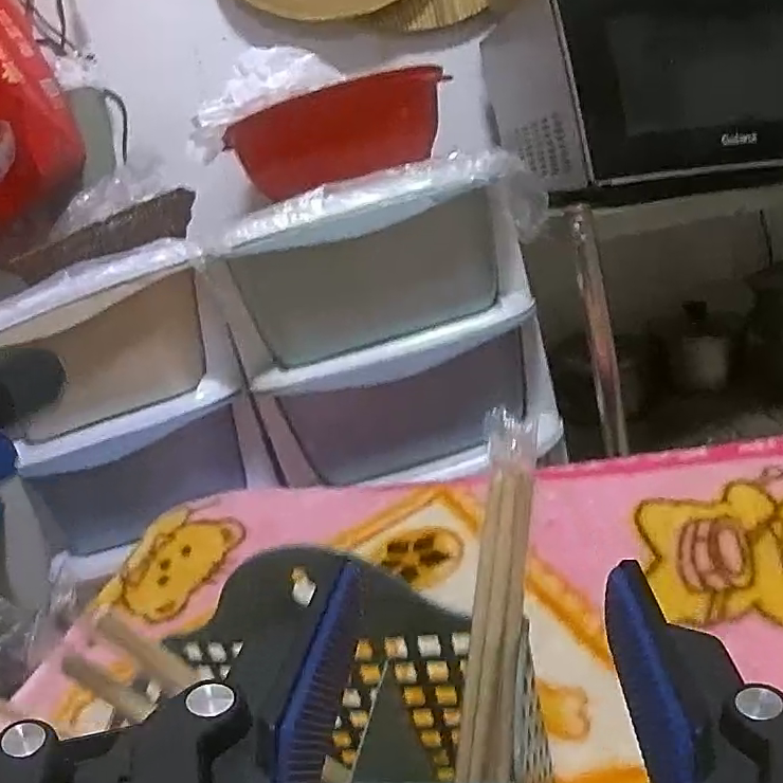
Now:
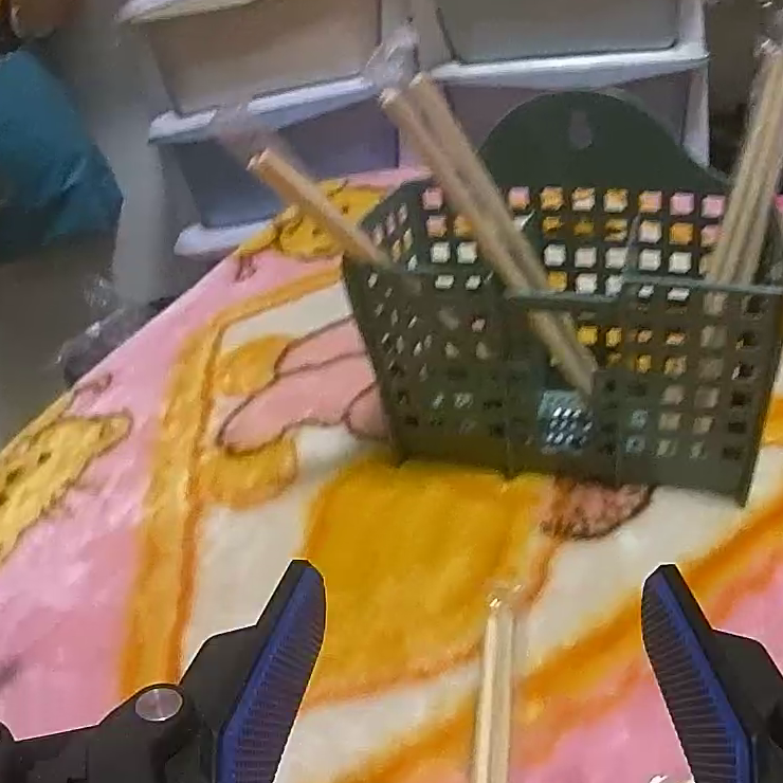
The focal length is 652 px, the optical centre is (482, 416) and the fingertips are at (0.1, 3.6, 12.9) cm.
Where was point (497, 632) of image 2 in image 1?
out of view
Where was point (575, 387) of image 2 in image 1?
out of view
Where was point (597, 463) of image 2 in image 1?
out of view
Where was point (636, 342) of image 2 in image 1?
out of view
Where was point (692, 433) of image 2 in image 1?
out of view
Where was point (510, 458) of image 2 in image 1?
out of view
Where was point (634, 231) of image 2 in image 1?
[388, 674]
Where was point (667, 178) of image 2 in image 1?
[406, 622]
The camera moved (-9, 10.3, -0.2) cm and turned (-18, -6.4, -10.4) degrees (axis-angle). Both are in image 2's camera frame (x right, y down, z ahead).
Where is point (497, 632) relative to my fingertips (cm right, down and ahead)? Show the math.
In image 1: out of view, so can't triangulate
Estimated depth ≈ 23.5 cm
Right of the camera ≈ 0.6 cm
Down from the camera ≈ 8.1 cm
Offset = (right, down, depth) − fingertips = (0.6, 8.1, 23.5) − (0.1, 3.6, 12.9) = (0.5, 4.5, 10.6) cm
Would closing now pinch that exact spot? no
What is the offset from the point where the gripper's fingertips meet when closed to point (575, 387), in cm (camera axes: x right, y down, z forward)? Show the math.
In image 1: out of view, so can't triangulate
Estimated depth ≈ 27.0 cm
Right of the camera = (x − centre x) × depth / focal length = (575 − 482) × 27.0 / 652 = 3.9 cm
Down from the camera = (y − centre y) × depth / focal length = (387 − 416) × 27.0 / 652 = -1.2 cm
Offset = (right, down, depth) − fingertips = (3.9, -1.2, 27.0) − (0.1, 3.6, 12.9) = (3.8, -4.8, 14.1) cm
Would closing now pinch that exact spot? no
